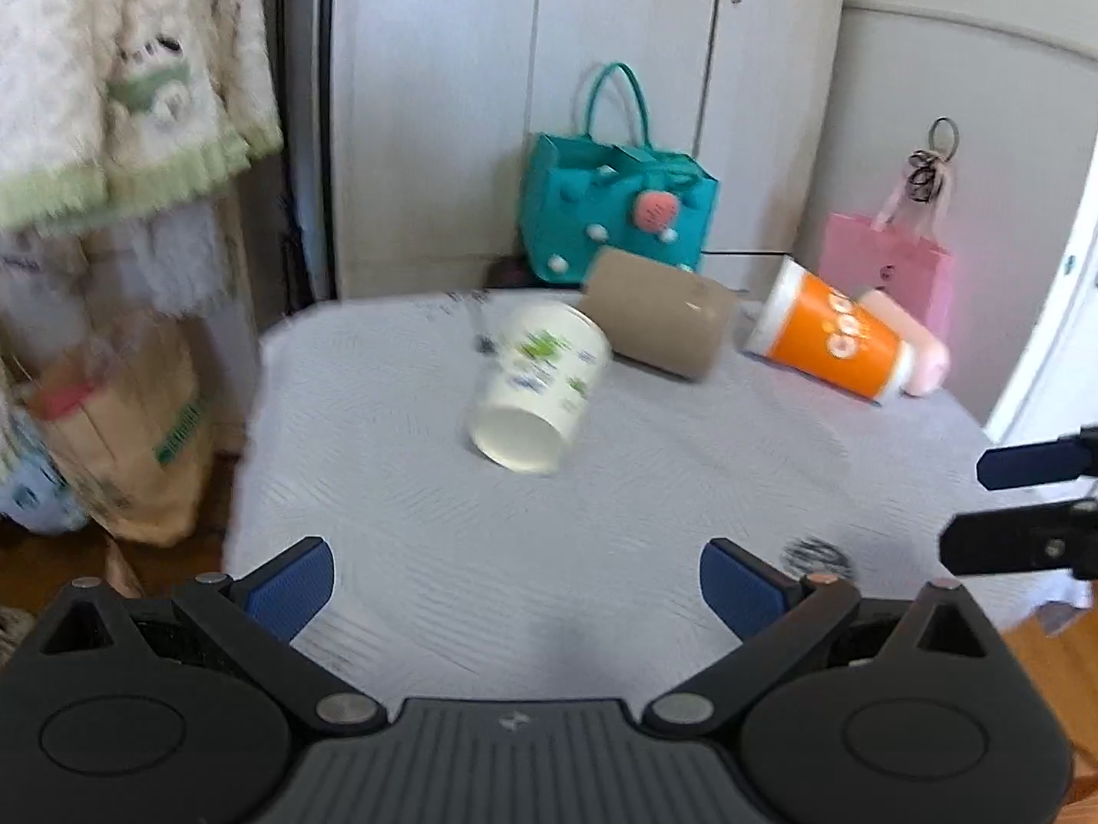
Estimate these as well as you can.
<question>Suppose the frame were flipped horizontally; would the orange cup near (808, 328) then be leftward of the white paper cup near (552, 355)?</question>
<answer>yes</answer>
<question>If someone who confuses left with right were asked to point at the object on the left here, which would they point at, the white paper cup near (552, 355) or the orange cup near (808, 328)?</question>
<answer>the orange cup</answer>
